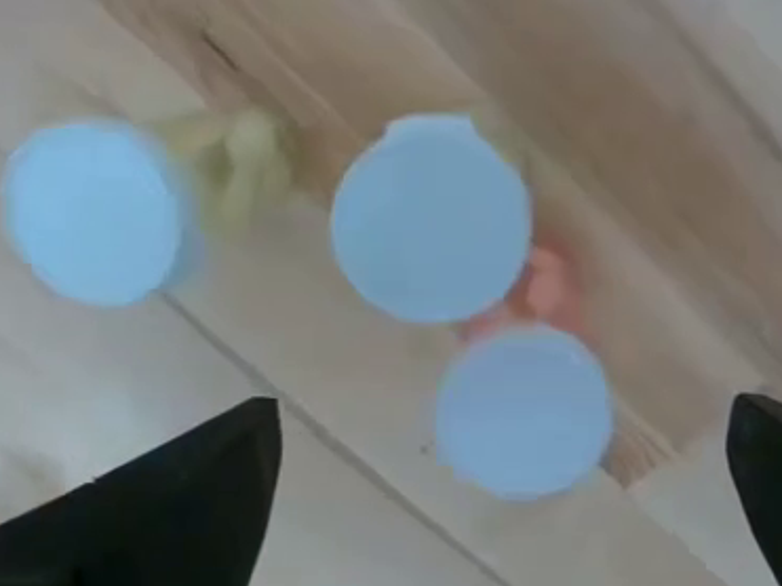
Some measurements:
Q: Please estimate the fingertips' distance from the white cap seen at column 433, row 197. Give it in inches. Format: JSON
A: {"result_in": 1.6}
